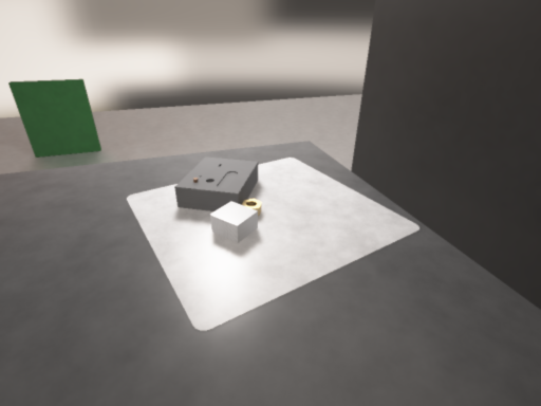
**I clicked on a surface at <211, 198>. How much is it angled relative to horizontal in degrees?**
90

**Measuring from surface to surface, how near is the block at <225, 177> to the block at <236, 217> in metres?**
0.015

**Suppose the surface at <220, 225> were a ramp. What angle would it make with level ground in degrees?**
89

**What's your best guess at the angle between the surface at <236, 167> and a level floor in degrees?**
2

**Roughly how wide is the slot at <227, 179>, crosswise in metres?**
0.026

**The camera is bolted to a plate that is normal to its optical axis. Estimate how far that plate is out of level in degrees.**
60

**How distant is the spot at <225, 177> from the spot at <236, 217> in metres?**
0.162

